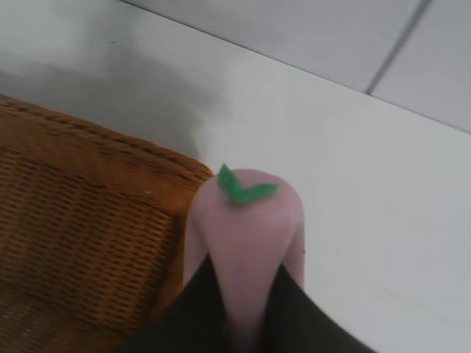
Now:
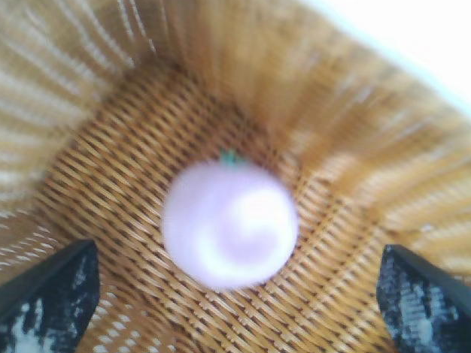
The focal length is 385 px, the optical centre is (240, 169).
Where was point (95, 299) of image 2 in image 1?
on the gripper
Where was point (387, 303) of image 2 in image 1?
on the gripper
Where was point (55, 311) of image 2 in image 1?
on the gripper
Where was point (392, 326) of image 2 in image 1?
on the gripper
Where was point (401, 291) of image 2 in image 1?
on the gripper
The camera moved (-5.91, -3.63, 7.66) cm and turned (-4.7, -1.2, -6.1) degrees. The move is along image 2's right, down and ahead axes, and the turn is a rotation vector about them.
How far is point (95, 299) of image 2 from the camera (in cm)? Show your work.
In image 1: it moves with the camera, so can't triangulate
Estimated depth ≈ 11.9 cm
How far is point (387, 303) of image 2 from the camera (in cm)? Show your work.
In image 1: it moves with the camera, so can't triangulate
Estimated depth ≈ 11.6 cm
